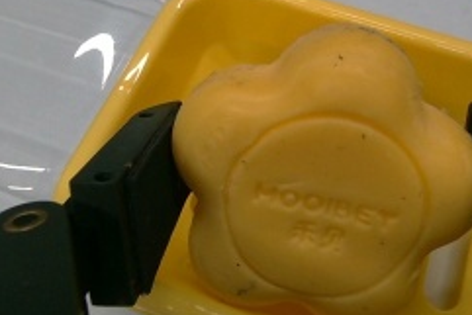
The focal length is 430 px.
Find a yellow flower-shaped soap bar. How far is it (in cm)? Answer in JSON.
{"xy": [331, 169], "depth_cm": 6.9}
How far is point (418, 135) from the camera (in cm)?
6.8
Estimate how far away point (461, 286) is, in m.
0.118
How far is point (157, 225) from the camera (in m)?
0.075
